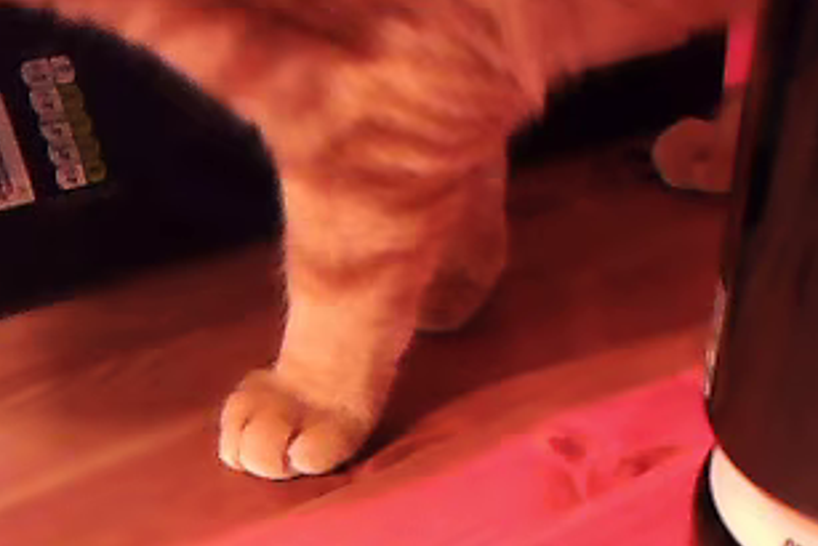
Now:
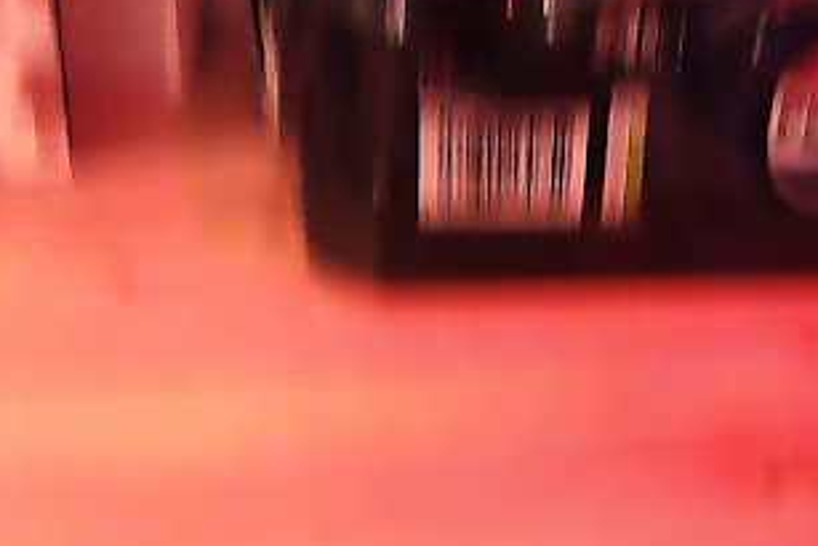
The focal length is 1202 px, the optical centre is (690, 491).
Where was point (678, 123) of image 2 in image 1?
[117, 74]
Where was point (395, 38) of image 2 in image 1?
out of view
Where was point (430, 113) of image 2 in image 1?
out of view
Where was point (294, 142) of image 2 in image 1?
out of view
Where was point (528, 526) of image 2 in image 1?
out of view
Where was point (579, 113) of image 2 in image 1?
out of view
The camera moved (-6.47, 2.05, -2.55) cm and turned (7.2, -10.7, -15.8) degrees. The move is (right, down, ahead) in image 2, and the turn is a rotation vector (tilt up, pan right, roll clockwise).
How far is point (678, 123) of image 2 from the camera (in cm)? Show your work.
In image 1: (117, 74)
Lens distortion: small
Without the rotation = (117, 74) rotated by (-7.2, 10.7, 15.8) degrees = (486, 158)
Parallax in x = 486 - 678 = -192 px
Pixels from centre = 486 - 690 = -204 px
Depth = (focal length * move right - pixels from centre * move ahead) / parallax = (1202 * (-6.47) - (-204) * (-2.55)) / (-192) = (-7776.94 - 520.2) / (-192) = -8297.14 / (-192) = 43.2 cm
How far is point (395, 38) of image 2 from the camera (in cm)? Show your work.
In image 1: out of view, so can't triangulate
Estimated depth ≈ 39.0 cm
